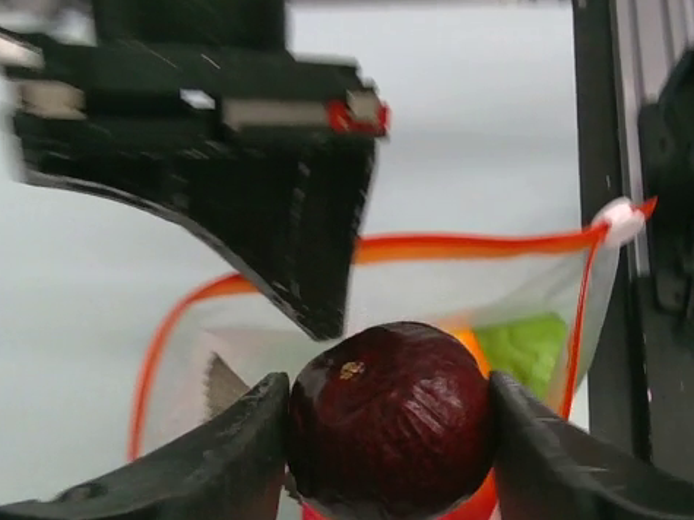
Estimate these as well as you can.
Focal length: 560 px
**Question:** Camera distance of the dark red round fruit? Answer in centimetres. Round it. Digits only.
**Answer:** 12

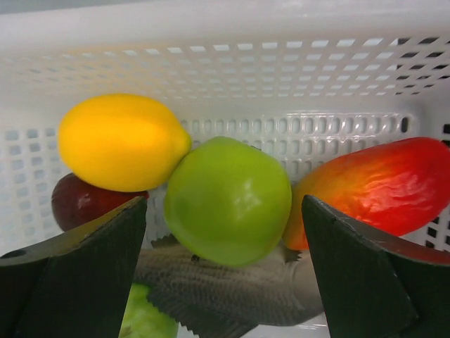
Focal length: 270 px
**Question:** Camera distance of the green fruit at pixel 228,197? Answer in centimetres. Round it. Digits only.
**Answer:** 15

